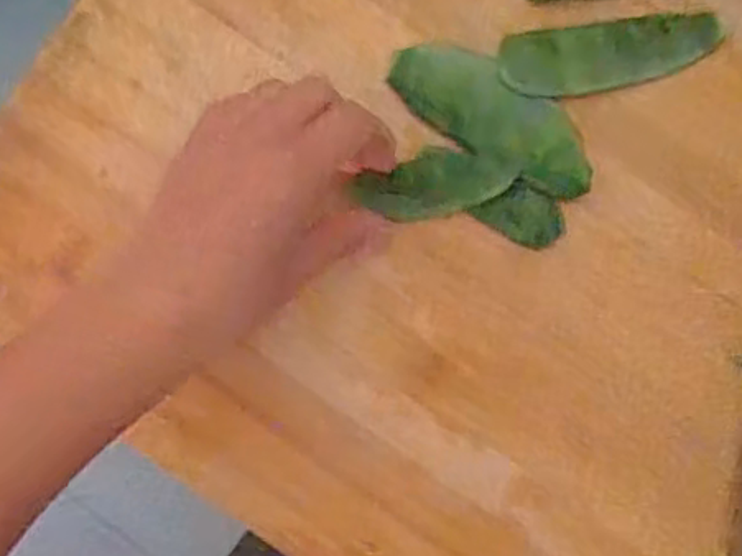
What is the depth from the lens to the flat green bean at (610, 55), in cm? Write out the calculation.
Opposite edges: (498, 69), (722, 40)
Actual span across the view ≈ 9.4 cm
Apparent span = √((722 - 498)² + (69 - 40)²) = 226 px
Focal length ≈ 960 px
Distance = focal length × actual span / apparent span = 960 × 9.4 / 226 = 39.9 cm
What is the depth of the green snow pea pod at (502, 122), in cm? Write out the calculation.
Opposite edges: (394, 54), (590, 185)
Actual span across the view ≈ 9.8 cm
Apparent span = √((590 - 394)² + (185 - 54)²) = 236 px
Distance = focal length × actual span / apparent span = 960 × 9.8 / 236 = 39.9 cm
